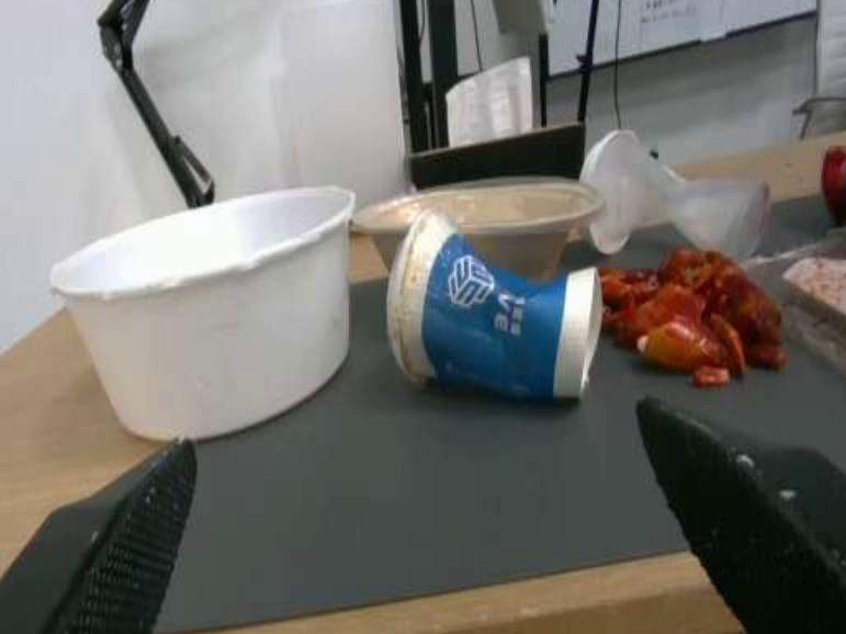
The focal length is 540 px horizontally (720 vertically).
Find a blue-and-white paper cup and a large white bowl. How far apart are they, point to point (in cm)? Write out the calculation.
Blue-and-white paper cup: at (469, 324), depth ≈ 31.4 cm
Large white bowl: at (210, 309), depth ≈ 32.1 cm
Gap across the image ≈ 15.4 cm
Depth gap = 32.1 − 31.4 = 0.7 cm
Distance = √(gap across the image² + depth gap²) = √(15.4² + 0.7²) = 15.4 cm
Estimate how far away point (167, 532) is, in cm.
10.8
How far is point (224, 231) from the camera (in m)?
0.517
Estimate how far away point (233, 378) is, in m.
0.350
